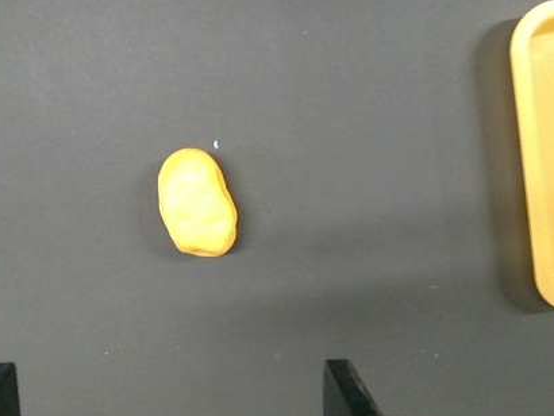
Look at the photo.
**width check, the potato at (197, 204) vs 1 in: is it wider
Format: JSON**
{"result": true}

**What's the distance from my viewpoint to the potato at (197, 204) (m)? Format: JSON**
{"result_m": 0.416}

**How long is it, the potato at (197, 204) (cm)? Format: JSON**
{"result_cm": 9.2}

